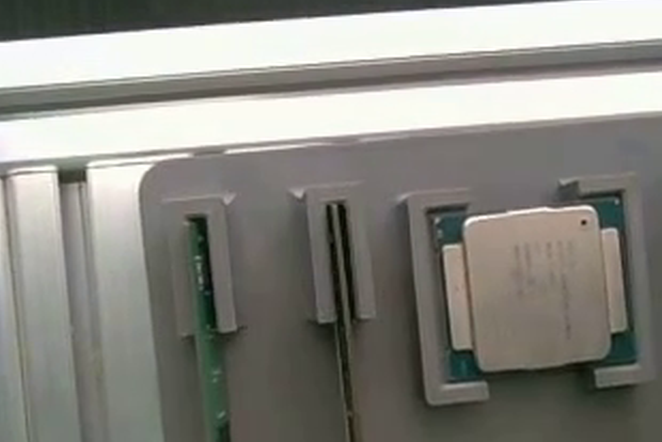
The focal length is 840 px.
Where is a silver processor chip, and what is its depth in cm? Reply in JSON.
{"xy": [537, 263], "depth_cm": 22.7}
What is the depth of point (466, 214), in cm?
23.0
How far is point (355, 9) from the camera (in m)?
1.101
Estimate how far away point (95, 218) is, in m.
0.243
